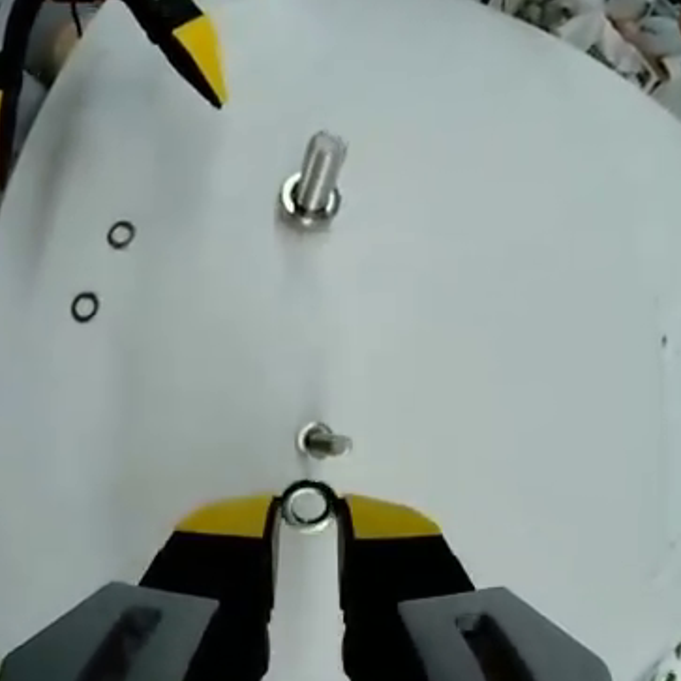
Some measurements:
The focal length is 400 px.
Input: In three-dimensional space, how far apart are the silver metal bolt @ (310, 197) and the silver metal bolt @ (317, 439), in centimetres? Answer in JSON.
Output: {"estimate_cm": 13.2}
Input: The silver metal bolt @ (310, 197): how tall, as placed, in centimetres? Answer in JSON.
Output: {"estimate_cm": 6.7}
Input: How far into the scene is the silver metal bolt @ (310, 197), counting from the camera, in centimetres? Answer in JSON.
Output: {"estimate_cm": 21.7}
